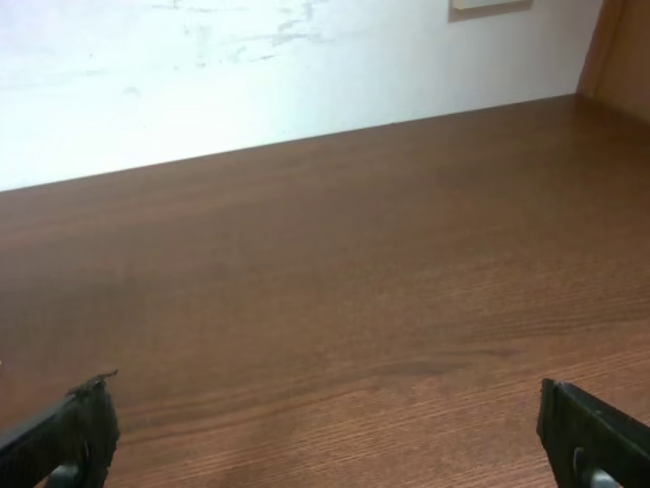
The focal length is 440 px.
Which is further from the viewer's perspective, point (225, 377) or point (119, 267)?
point (119, 267)

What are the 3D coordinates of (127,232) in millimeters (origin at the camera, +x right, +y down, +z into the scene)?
(-206, -12, 463)

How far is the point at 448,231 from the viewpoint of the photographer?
0.416 m

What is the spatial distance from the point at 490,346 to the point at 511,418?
55mm

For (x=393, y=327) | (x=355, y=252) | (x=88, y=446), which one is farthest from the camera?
(x=355, y=252)

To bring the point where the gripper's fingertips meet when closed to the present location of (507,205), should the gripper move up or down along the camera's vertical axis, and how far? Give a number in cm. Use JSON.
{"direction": "up", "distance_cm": 7.4}

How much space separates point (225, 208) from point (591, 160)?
0.424 metres

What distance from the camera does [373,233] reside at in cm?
42.2

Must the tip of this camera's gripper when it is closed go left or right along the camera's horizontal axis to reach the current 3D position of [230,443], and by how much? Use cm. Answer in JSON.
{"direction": "left", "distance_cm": 5.7}

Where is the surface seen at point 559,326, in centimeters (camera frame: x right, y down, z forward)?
(16.9, 5.9, 31.1)

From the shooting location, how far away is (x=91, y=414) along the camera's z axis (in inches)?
3.34

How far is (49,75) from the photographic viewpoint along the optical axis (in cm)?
50.9

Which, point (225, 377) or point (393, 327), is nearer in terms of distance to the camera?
point (225, 377)

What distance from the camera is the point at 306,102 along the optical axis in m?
0.596

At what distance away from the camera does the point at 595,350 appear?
0.291 m

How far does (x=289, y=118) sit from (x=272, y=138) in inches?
1.44

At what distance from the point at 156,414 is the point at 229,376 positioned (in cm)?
5.1

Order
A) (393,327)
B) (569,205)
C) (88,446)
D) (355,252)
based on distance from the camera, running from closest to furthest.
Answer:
1. (88,446)
2. (393,327)
3. (355,252)
4. (569,205)

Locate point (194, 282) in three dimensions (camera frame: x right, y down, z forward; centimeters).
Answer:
(-11.4, 3.4, 38.6)

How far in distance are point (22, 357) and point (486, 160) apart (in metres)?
0.502

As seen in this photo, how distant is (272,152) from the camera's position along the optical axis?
0.595 meters

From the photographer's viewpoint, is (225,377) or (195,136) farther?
(195,136)

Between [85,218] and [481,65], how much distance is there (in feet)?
1.827

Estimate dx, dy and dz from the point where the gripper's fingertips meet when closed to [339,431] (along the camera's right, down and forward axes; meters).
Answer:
(0.007, 0.077, 0.167)

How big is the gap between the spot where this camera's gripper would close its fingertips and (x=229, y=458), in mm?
191

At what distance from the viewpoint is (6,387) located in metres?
0.312

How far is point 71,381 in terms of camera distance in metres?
0.309
